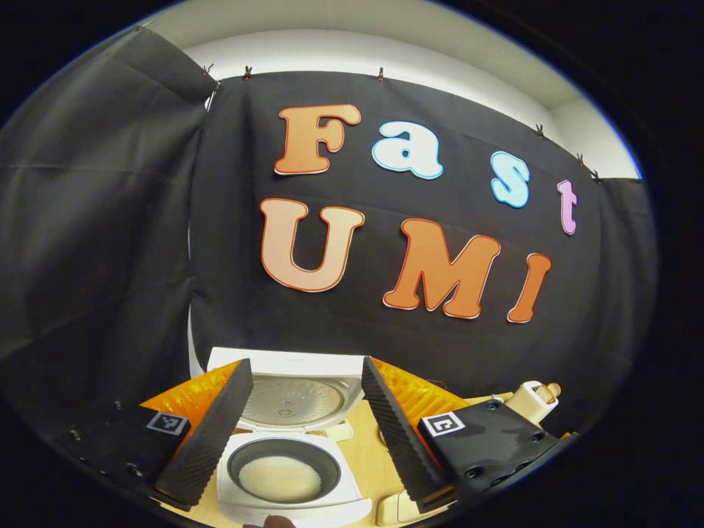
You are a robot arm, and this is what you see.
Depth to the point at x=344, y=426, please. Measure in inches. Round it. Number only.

18

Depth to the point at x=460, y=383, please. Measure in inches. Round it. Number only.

28

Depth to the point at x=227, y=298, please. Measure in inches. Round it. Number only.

29

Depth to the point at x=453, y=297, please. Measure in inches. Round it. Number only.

26

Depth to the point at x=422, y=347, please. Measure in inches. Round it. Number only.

27

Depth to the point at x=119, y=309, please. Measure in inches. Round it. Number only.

15

